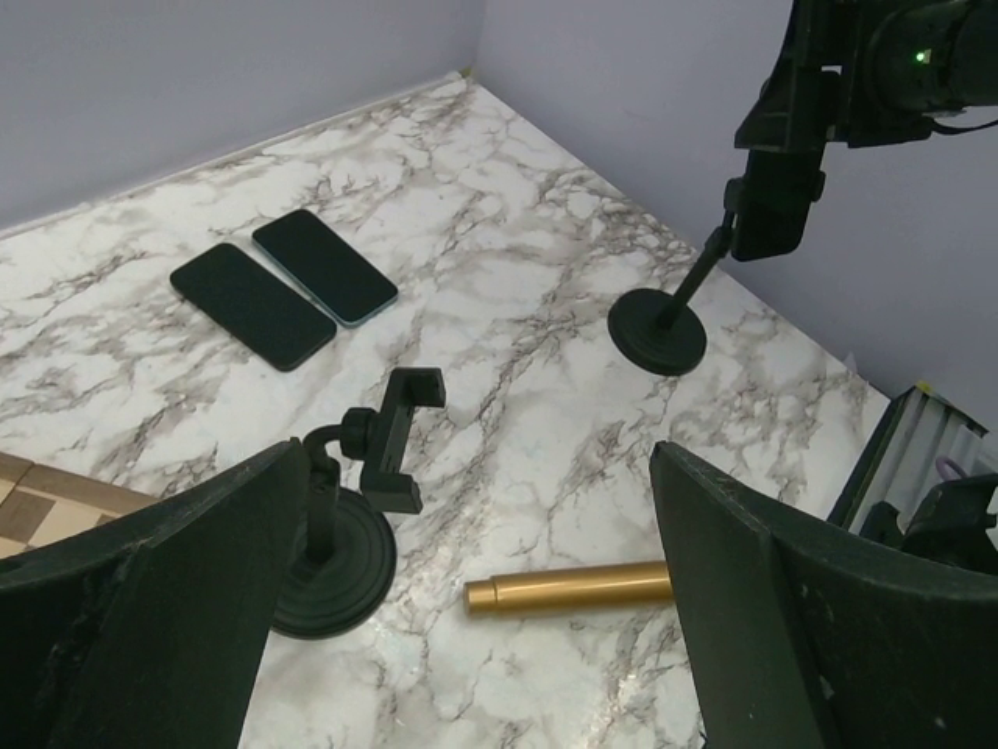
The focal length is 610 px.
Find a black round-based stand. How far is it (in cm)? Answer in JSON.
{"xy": [331, 596], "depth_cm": 42.5}
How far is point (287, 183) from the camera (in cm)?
66.1
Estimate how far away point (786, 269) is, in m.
0.763
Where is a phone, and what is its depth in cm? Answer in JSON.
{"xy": [340, 281], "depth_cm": 59.4}
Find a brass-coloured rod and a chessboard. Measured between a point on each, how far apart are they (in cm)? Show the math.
Brass-coloured rod: pixel (527, 593), depth ~ 44.8 cm
Chessboard: pixel (50, 506), depth ~ 40.1 cm
Difference across the image ~ 32.7 cm
Depth difference = 44.8 - 40.1 = 4.7 cm
Total distance = sqrt(difference across the image**2 + depth difference**2) = sqrt(32.7**2 + 4.7**2) = 33.0 cm
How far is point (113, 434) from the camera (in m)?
0.463
